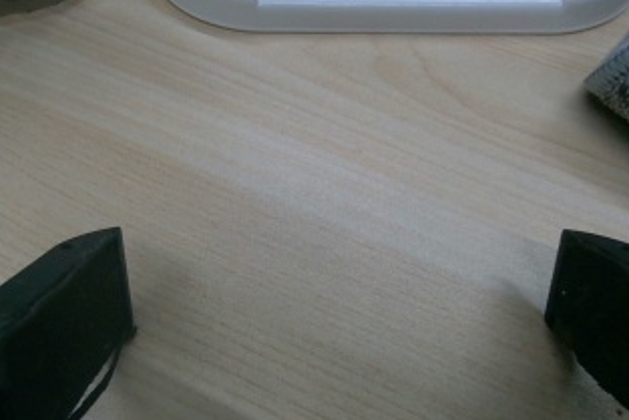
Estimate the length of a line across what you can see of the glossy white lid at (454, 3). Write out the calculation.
Real span ≈ 14.4 cm
Endpoints: (173, 3), (627, 3)
Span in the image = 627 − 173 = 454 px
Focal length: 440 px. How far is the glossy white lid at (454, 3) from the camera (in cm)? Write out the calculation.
Depth = focal length × real span ÷ span in the image = 440 × 14.4 ÷ 454 = 14.0 cm
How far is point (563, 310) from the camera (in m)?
0.082
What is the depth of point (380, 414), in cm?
8.9
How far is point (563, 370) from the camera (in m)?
0.092
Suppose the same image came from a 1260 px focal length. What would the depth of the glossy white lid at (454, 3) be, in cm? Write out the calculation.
Depth = focal length × real span ÷ span in the image = 1260 × 14.4 ÷ 454 = 40.0 cm
